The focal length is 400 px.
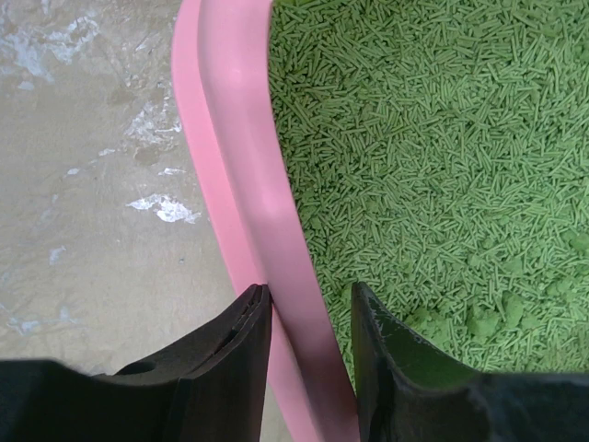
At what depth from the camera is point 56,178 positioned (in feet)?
0.809

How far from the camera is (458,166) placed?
0.763ft

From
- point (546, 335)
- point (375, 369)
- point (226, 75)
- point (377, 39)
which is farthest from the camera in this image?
point (546, 335)

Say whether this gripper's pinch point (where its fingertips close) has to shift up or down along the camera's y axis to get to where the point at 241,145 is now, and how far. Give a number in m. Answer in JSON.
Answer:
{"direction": "up", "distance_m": 0.049}

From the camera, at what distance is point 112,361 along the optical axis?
0.261 meters

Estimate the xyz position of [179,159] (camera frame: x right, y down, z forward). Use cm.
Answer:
(-6.9, -3.7, 24.8)

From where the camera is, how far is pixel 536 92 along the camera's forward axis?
0.230m

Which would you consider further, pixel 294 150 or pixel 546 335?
pixel 546 335

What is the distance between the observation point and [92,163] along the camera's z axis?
246mm

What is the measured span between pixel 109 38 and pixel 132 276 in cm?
14.1

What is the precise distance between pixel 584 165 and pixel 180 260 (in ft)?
0.875

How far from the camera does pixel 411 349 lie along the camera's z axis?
8.1 cm

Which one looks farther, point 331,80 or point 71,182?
point 71,182

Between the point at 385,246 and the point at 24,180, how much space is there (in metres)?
0.216

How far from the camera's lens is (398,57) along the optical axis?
22.3cm

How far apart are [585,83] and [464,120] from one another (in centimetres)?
8.5

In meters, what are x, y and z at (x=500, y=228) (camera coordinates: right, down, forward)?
(0.131, 0.005, 0.240)

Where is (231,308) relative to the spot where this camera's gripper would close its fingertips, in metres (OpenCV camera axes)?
(-0.024, -0.002, -0.037)

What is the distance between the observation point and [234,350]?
0.280 ft

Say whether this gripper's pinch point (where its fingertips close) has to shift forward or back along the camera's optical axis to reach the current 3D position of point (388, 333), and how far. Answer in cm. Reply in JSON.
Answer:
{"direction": "back", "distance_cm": 5.7}

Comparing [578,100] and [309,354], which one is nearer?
[309,354]

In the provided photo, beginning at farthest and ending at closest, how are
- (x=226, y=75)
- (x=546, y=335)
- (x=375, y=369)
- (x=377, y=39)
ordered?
(x=546, y=335)
(x=377, y=39)
(x=226, y=75)
(x=375, y=369)

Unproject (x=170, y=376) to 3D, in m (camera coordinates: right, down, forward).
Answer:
(-0.020, 0.025, 0.066)

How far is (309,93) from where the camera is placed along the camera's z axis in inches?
8.76

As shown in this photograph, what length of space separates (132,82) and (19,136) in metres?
0.071

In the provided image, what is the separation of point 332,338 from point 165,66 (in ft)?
0.636

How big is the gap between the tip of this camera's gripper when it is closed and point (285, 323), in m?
0.025
